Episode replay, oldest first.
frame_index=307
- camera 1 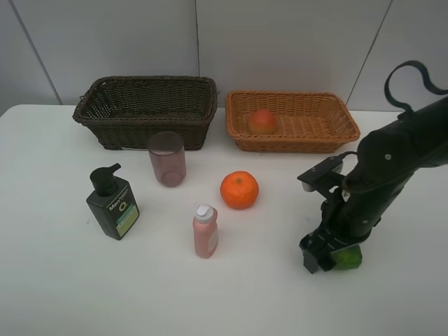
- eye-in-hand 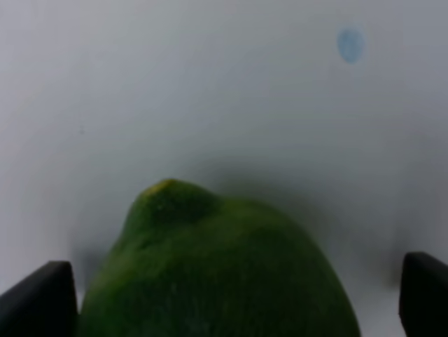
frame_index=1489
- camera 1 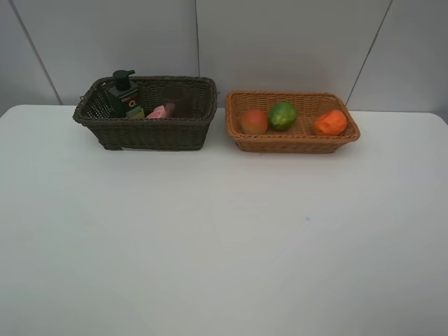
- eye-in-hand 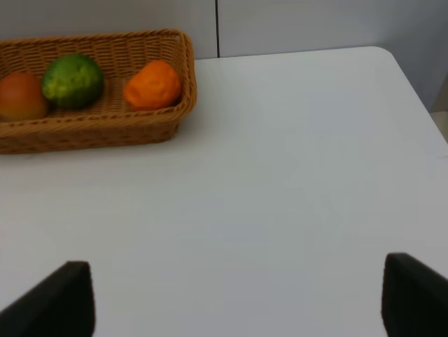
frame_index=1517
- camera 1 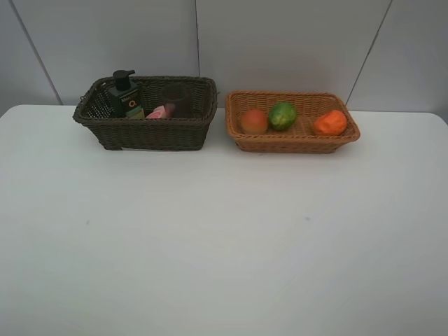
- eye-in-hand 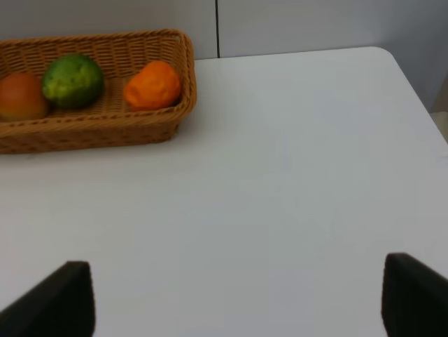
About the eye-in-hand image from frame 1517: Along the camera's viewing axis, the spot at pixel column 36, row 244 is 452 millimeters out.
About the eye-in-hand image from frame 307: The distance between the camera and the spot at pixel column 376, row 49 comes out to 119 millimeters.
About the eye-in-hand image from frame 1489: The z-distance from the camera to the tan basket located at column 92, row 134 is 517 millimeters.
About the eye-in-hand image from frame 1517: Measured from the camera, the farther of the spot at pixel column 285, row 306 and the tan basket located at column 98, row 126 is the tan basket located at column 98, row 126.
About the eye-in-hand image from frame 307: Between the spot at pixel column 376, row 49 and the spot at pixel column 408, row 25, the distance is 10 millimeters.
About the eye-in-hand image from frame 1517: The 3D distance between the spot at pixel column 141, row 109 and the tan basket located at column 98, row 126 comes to 63 millimeters.
